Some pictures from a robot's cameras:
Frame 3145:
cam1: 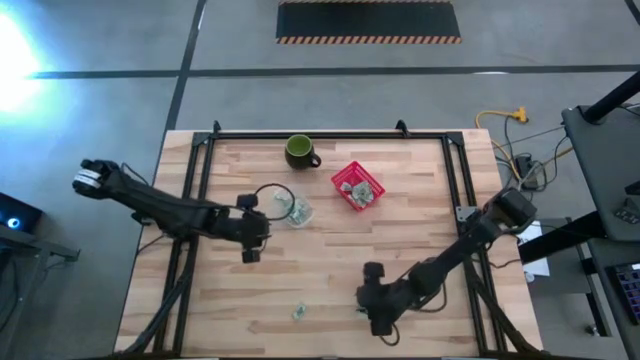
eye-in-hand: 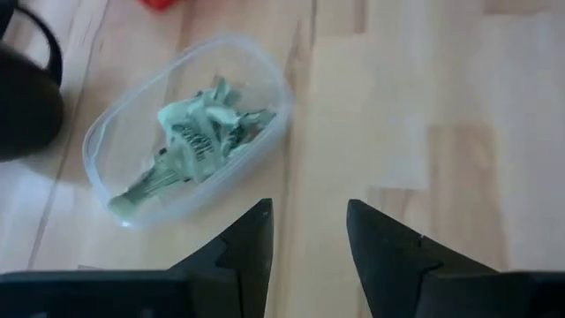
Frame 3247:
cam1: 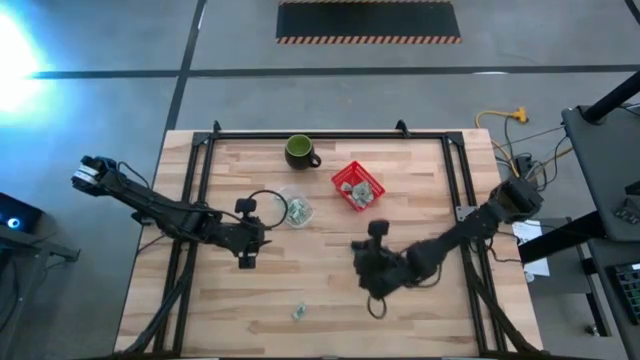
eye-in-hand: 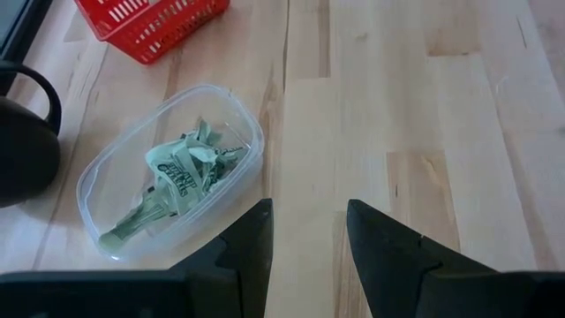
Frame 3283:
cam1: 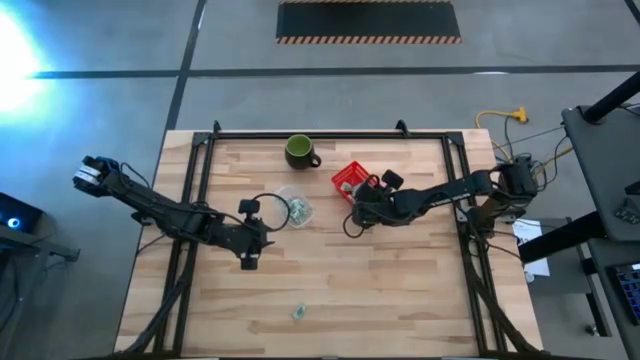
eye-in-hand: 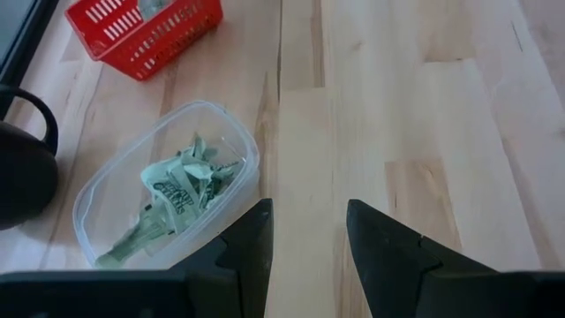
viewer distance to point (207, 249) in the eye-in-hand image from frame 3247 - 7 centimeters.
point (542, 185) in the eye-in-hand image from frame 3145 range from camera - 18 centimeters.
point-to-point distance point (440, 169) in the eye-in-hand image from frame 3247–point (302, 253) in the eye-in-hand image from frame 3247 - 12 centimeters.
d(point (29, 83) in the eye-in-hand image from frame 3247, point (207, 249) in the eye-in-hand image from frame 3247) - 43 centimeters.
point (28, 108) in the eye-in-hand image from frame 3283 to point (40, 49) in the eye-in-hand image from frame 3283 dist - 10 centimeters.
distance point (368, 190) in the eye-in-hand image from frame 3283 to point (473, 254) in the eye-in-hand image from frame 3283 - 8 centimeters.
